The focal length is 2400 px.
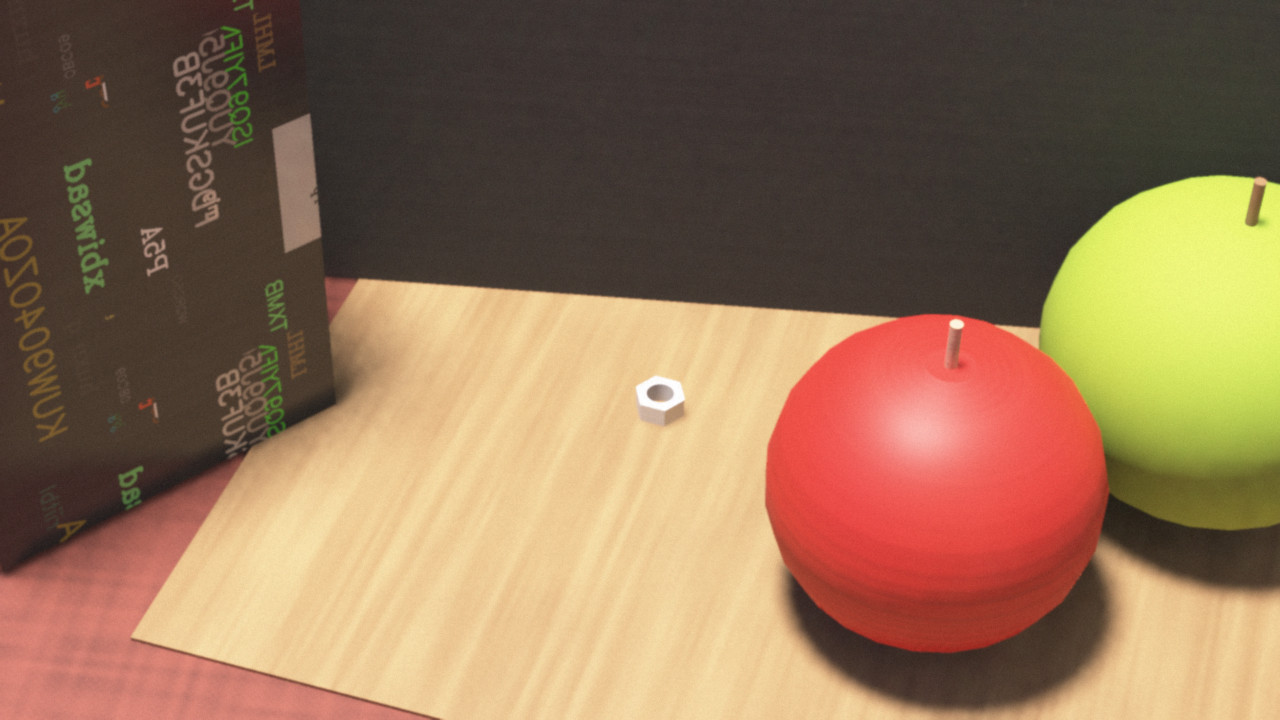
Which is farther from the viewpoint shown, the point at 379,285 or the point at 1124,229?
the point at 379,285

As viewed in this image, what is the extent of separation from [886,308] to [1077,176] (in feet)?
0.18

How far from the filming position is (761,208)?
53.2cm

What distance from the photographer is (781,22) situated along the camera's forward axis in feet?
1.64

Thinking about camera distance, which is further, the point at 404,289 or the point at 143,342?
the point at 404,289

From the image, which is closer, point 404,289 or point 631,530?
point 631,530

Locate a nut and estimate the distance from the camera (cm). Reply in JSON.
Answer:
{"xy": [660, 393], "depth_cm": 52.5}

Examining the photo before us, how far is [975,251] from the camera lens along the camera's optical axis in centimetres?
53.4

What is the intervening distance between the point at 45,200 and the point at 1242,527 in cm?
24.2

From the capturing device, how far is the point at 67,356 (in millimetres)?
464

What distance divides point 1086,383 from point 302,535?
6.39 inches

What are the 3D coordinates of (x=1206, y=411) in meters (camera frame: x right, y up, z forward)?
(0.108, -0.010, 0.457)

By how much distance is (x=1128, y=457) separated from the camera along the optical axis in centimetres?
47.1

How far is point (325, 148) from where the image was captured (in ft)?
1.75

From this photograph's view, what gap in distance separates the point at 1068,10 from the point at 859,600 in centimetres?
13.3

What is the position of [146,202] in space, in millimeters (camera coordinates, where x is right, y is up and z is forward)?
(-94, 30, 456)

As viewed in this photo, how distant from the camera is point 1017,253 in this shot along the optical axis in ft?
1.75

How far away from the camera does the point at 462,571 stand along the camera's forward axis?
487 mm
